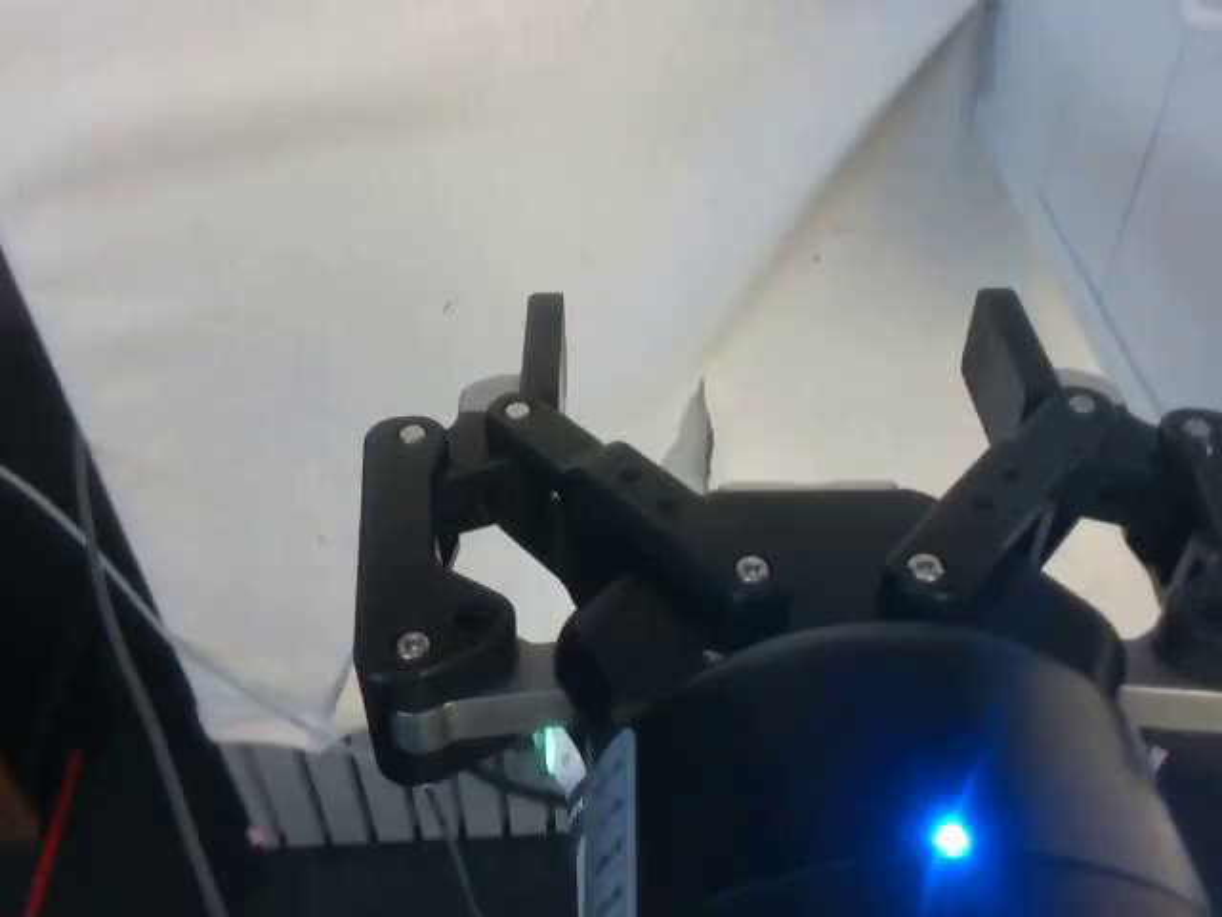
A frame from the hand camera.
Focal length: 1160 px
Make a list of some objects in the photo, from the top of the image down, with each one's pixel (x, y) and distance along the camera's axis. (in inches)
- white cloth: [241, 237], 23.9 in
- white cloth: [842, 363], 26.8 in

